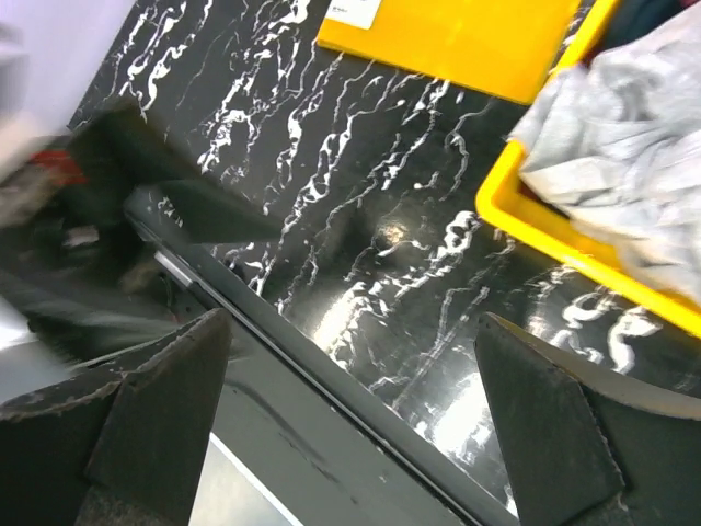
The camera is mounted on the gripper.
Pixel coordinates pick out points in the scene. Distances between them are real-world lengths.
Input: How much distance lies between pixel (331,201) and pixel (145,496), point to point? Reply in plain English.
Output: Roughly 0.390 metres.
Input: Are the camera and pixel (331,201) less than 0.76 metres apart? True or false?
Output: true
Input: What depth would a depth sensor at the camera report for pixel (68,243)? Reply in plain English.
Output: Roughly 0.233 metres.
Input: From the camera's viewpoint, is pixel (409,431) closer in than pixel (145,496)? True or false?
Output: false
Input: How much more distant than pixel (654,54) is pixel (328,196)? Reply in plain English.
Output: It's 0.193 metres deeper.
